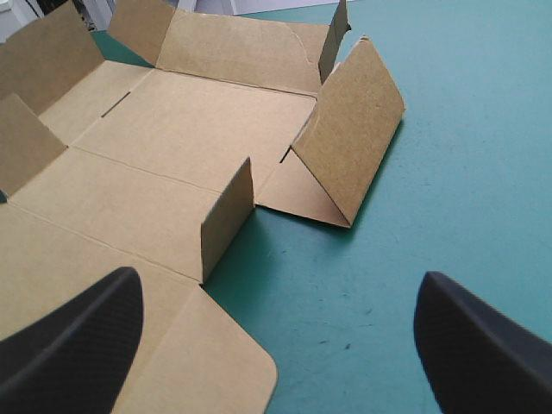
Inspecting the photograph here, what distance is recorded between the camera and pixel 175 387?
0.324 metres

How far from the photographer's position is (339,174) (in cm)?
38.0

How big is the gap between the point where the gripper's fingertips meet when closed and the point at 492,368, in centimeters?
5.6

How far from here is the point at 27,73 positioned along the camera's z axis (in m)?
0.564

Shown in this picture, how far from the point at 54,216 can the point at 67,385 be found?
42.5cm

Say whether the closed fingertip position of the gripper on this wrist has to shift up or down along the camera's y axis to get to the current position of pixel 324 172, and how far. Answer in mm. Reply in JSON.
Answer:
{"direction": "up", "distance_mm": 45}

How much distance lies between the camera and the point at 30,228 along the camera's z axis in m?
0.454

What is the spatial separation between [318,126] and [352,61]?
0.296 ft

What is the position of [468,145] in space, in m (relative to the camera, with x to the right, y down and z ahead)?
(0.198, -0.043, 0.439)

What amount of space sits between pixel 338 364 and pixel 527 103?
0.352 m

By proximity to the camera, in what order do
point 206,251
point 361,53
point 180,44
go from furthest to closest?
point 180,44 → point 361,53 → point 206,251

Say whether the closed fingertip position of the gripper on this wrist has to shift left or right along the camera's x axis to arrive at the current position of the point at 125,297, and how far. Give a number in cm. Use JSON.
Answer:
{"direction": "left", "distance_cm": 3.9}

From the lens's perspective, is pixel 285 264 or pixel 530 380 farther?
pixel 285 264

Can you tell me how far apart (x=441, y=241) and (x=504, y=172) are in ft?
0.344

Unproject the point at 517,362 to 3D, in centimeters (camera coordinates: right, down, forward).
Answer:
(4.3, 3.1, 7.6)

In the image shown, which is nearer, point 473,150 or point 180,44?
point 473,150

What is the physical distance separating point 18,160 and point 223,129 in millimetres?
236

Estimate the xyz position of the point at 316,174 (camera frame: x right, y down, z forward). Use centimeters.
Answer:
(3.5, -1.0, 35.8)

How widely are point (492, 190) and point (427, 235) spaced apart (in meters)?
0.081

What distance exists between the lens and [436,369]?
0.108 meters

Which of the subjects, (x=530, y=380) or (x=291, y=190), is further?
(x=291, y=190)

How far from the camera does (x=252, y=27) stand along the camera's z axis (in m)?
0.577

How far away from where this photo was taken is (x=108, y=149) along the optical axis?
0.521m

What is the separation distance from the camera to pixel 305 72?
0.552 metres

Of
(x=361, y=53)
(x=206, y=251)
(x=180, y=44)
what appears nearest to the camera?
(x=206, y=251)

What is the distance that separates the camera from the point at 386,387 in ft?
0.986

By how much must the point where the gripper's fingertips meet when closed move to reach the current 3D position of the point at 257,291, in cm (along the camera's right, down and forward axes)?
(-1.6, 5.8, 24.2)
